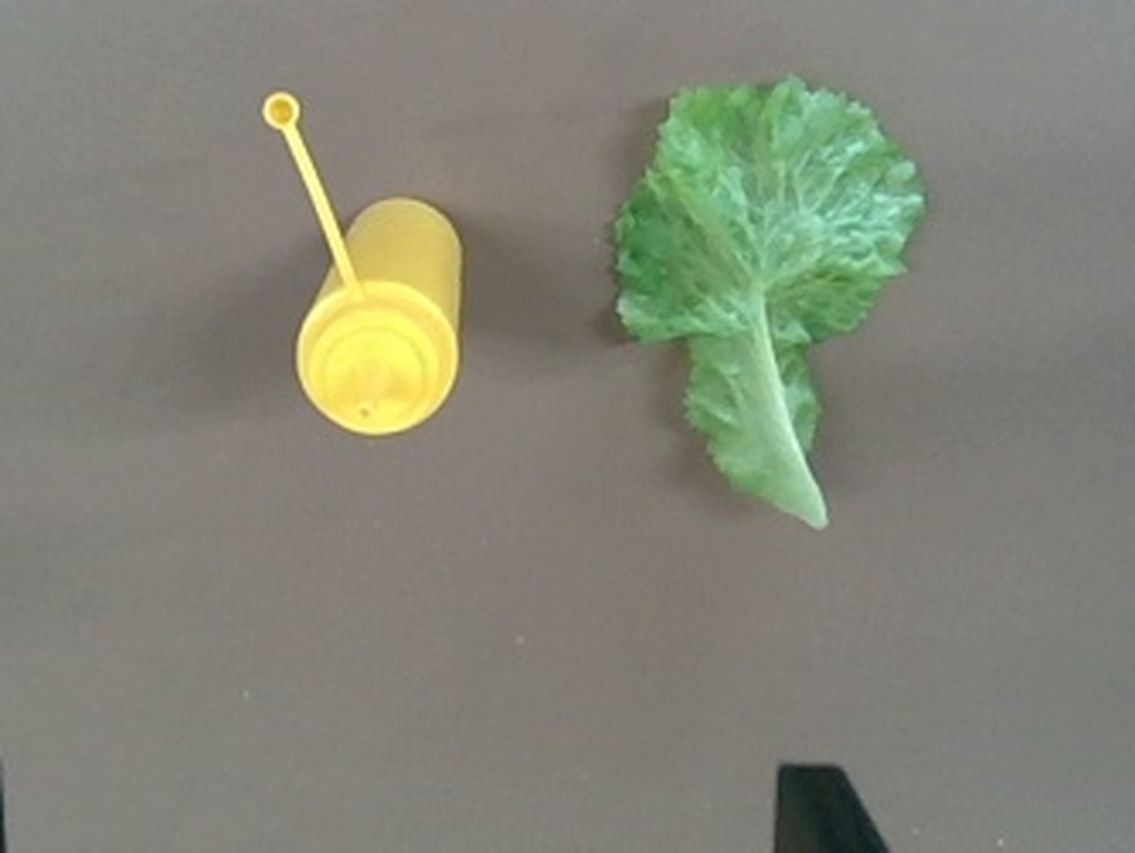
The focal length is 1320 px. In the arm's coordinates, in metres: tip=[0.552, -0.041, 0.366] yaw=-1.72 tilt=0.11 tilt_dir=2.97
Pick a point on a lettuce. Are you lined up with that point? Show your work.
Lettuce: at (762, 232)
Where the gripper would land: (443, 348)
Gap right in the picture ≈ 0.119 m
Gap up in the picture ≈ 0.011 m
Picture right, in the arm's axes = (cos(yaw), sin(yaw)) = (cos(-1.72), sin(-1.72)) = (-0.149, -0.989)
Picture up, in the arm's axes = (-sin(yaw), cos(yaw)) = (0.989, -0.149)
Move = gap right × picture right + gap up × picture up = 0.119 × (-0.149, -0.989) + 0.011 × (0.989, -0.149) = (-0.007, -0.119) m
Target = tip + move = (0.552, -0.041) + (-0.007, -0.119) = (0.545, -0.160) m
Distance to move = √((-0.007)² + (-0.119)²) = 0.119 m
Lined up (within 0.02 m)? 0.119 ≥ 0.02, so no
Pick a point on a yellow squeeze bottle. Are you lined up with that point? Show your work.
Yellow squeeze bottle: at (378, 341)
Where the gripper would land: (443, 348)
Gap right in the picture ≈ -0.019 m
Gap up in the picture ≈ 0.003 m
Picture right, in the arm's axes = (cos(yaw), sin(yaw)) = (cos(-1.72), sin(-1.72)) = (-0.149, -0.989)
Picture up, in the arm's axes = (-sin(yaw), cos(yaw)) = (0.989, -0.149)
Move = gap right × picture right + gap up × picture up = -0.019 × (-0.149, -0.989) + 0.003 × (0.989, -0.149) = (0.006, 0.018) m
Target = tip + move = (0.552, -0.041) + (0.006, 0.018) = (0.558, -0.023) m
Distance to move = √(0.006² + 0.018²) = 0.019 m
Lined up (within 0.02 m)? 0.019 < 0.02, so yes
